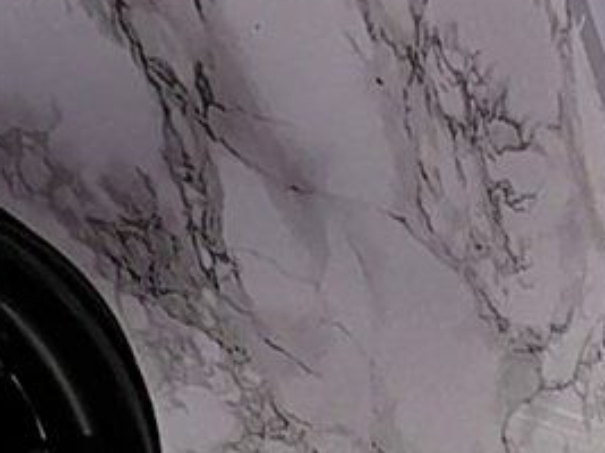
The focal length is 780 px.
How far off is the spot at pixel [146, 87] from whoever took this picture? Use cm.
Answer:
Approximately 22.3 centimeters.
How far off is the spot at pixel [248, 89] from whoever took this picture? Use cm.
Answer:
Approximately 24.5 centimeters.
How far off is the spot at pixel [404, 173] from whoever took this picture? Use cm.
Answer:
Approximately 29.4 centimeters.
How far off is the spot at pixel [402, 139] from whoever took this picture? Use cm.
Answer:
Approximately 29.0 centimeters.
